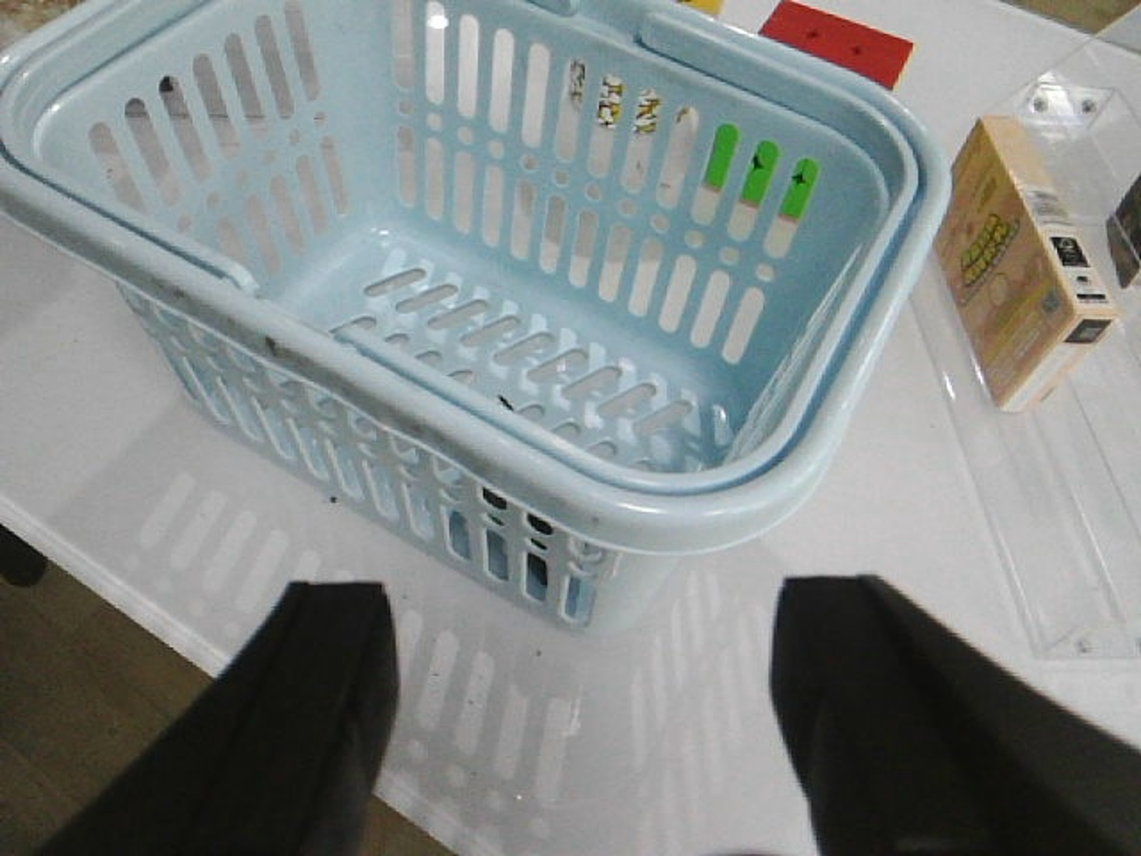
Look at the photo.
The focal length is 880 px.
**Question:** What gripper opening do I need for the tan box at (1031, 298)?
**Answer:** 8.2 cm wide.

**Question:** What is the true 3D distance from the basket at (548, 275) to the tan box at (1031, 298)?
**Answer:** About 25.7 cm.

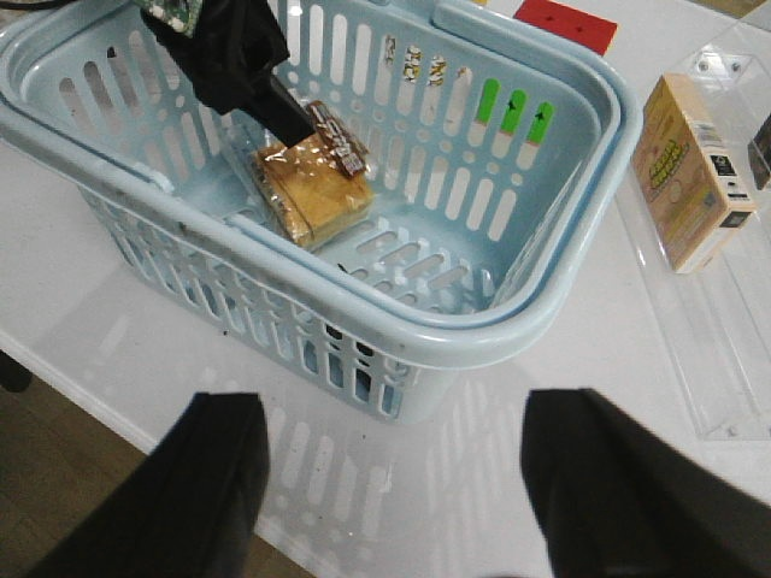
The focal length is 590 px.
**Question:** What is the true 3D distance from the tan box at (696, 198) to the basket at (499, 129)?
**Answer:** About 18.0 cm.

